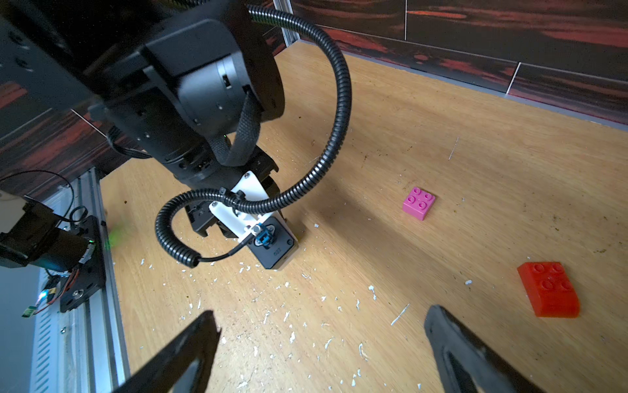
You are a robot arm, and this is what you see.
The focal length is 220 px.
1. to reach the red studded plastic brick at (x=548, y=285) do the jaws go right?
Options: Yes | No
Yes
2. Is the pink studded plastic brick at (x=419, y=201) further left than the gripper is?
Options: No | Yes
No
3. How far ahead of your fingertips is the red studded plastic brick at (x=548, y=285), counting only the way the gripper faces?
Options: 9.9 centimeters | 6.5 centimeters
9.9 centimeters
